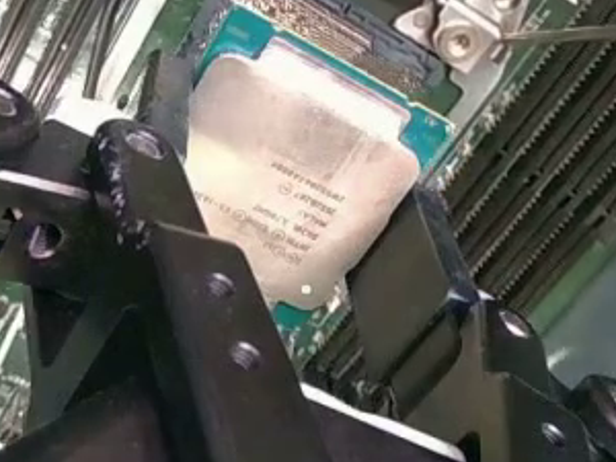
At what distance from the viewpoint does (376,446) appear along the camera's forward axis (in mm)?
88

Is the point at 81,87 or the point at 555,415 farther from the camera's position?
the point at 81,87

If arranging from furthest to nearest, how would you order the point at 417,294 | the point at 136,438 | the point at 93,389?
the point at 417,294
the point at 93,389
the point at 136,438

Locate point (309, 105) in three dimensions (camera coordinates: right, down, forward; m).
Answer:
(0.000, -0.021, 0.138)

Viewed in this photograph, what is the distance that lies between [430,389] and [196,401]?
59 millimetres

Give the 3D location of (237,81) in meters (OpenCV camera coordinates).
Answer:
(-0.012, -0.025, 0.134)

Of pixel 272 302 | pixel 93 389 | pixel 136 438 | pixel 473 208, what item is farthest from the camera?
pixel 473 208

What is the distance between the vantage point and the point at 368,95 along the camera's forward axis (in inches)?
5.48

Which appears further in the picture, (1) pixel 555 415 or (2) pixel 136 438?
(1) pixel 555 415

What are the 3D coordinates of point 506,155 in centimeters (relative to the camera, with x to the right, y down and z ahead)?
(4.5, -1.7, 18.8)

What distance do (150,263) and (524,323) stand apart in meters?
0.066

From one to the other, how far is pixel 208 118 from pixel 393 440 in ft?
0.219

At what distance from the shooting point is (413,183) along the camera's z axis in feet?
0.481

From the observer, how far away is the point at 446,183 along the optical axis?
0.195 meters

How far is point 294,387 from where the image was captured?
7.8 centimetres

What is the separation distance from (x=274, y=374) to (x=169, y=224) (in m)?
0.023

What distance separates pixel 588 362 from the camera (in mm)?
203

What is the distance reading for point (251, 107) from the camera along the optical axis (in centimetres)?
13.6

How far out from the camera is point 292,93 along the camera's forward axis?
0.447 feet

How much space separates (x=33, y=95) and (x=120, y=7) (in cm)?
2.8

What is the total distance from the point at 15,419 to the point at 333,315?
0.092 meters

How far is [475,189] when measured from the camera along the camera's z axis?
194 mm

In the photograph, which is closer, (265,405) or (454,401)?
(265,405)
